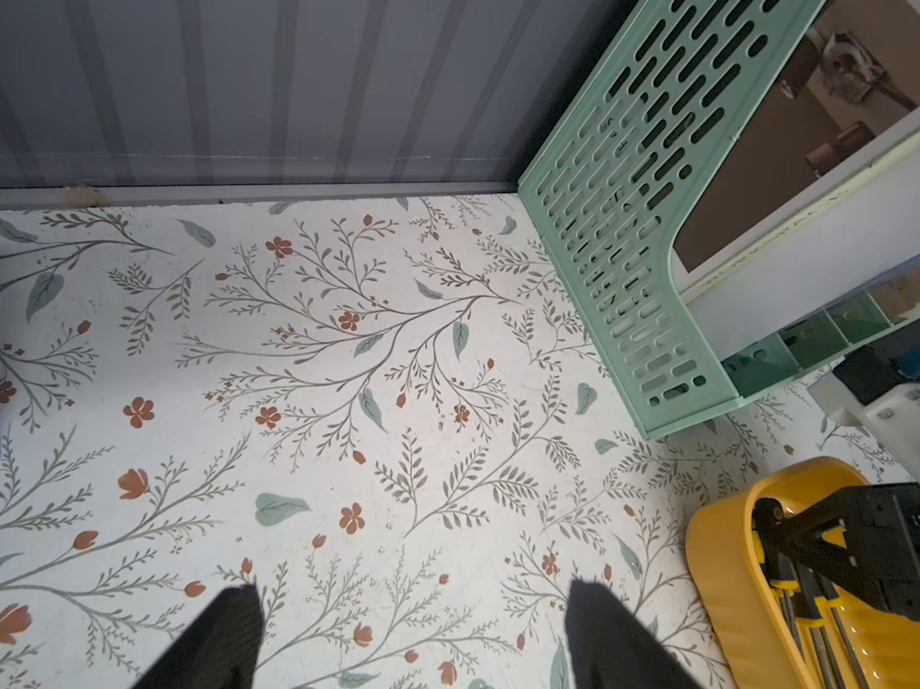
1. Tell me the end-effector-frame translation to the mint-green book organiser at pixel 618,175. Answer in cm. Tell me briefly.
You'd move 16.4 cm right, 4.1 cm up and 31.0 cm forward.
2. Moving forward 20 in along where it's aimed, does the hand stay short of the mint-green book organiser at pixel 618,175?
No.
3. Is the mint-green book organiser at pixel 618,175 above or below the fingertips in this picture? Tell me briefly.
In the picture, the mint-green book organiser at pixel 618,175 is above the fingertips.
